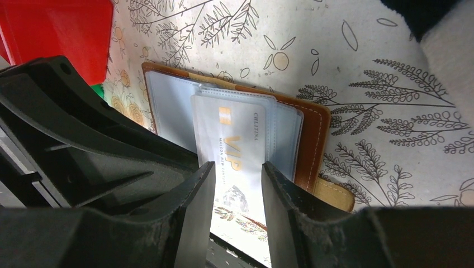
The lateral offset of the card holder at [328, 191] from the gripper fingertips is 5 centimeters to the right.
The separation between the fingertips and the white card at [229, 121] measures 3 centimeters.
Measured from the camera, the card holder at [328, 191] is 13 centimeters away.
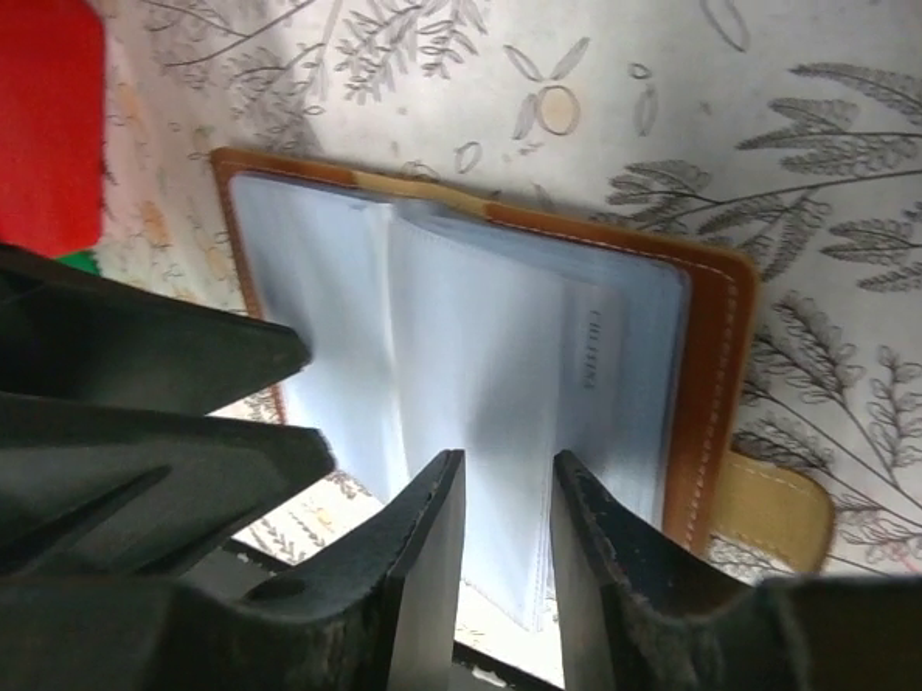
The lateral offset of the tan strap at [775, 513] from the gripper fingertips is 5 centimeters to the right.
Measured from the camera, the tan strap at [775, 513] is 14 centimeters away.
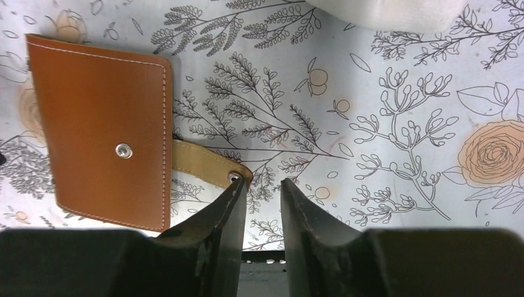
The lateral offset of the card holder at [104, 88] from the gripper fingertips is 8 centimeters to the left.
Measured from the camera, the card holder is 14 centimeters away.
